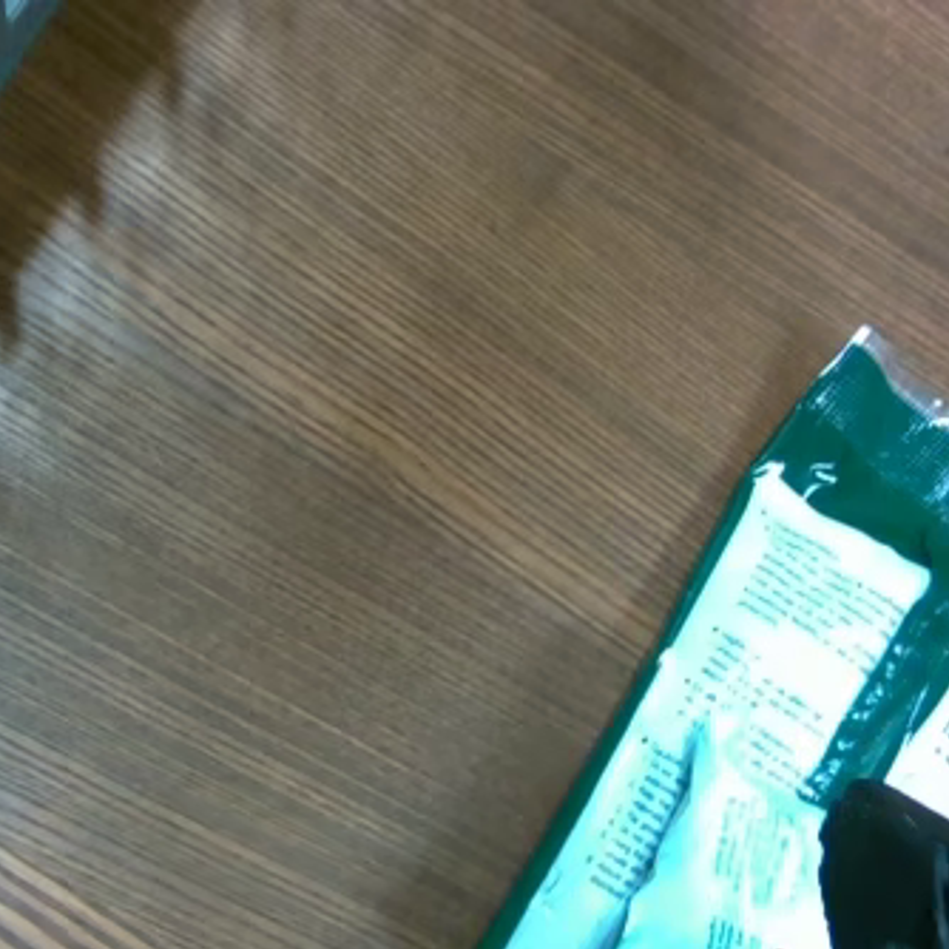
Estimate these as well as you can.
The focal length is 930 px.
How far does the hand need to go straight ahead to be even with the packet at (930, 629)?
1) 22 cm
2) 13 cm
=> 2
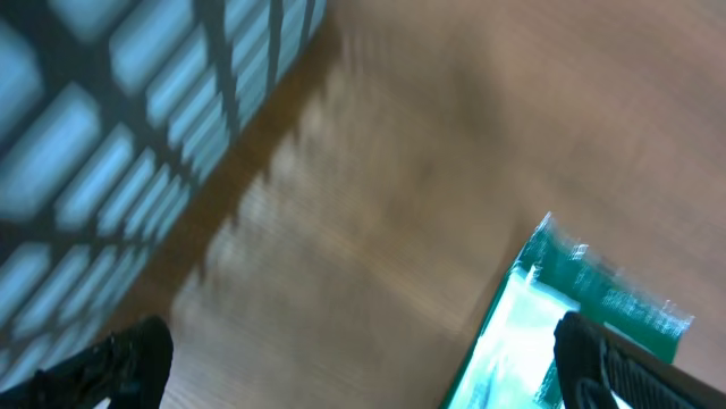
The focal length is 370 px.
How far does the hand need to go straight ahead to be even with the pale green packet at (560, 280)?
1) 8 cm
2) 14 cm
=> 2
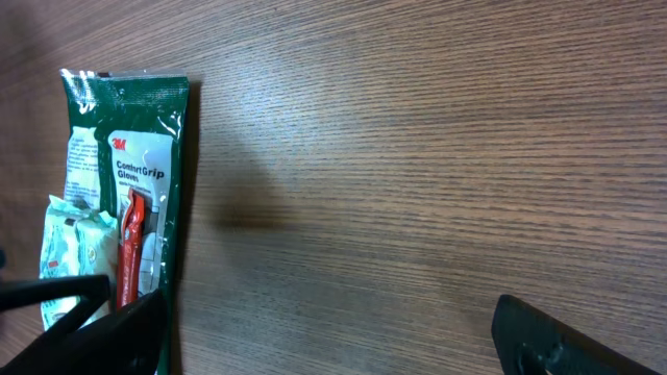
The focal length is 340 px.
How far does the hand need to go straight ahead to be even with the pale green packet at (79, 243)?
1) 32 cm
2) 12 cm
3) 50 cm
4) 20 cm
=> 2
